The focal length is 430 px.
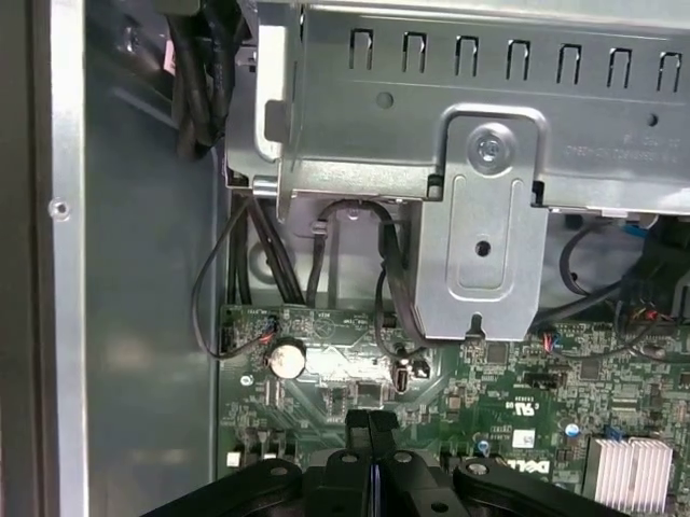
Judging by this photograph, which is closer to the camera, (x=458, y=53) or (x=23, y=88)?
(x=23, y=88)

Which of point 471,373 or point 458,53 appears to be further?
point 471,373

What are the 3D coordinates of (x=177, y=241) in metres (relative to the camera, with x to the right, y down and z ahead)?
(-0.070, -0.010, 0.181)

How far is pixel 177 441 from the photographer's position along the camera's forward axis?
0.195 m

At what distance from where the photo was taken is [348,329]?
0.251m

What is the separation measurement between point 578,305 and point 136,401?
222 millimetres

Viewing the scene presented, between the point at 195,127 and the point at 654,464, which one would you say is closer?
the point at 195,127

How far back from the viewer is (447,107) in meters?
0.156

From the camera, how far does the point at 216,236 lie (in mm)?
235

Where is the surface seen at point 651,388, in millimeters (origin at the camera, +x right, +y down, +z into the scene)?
(189, 76, 259)

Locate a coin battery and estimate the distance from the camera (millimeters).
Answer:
[288, 359], 246 millimeters

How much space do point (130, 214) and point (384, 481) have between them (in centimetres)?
11.0

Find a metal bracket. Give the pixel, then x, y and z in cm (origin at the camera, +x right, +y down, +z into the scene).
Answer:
(484, 238), at (5.4, -1.0, 16.2)

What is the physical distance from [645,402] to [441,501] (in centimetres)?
24.4

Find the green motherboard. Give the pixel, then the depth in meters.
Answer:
[485,393], 0.258 meters

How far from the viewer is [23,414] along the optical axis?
97mm

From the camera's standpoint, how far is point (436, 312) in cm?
16.5

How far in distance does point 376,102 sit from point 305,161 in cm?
3.3

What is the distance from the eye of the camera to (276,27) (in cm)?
9.6

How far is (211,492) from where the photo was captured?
9.0cm
